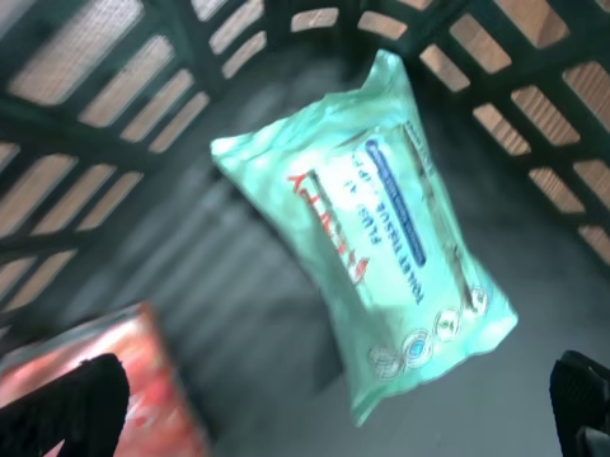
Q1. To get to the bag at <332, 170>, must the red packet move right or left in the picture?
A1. right

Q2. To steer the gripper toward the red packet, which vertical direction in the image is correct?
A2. down

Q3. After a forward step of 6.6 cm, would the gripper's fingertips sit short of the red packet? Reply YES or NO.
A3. NO

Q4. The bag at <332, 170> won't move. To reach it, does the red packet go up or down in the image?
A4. up

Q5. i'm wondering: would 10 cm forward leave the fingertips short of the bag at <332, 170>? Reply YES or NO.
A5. NO

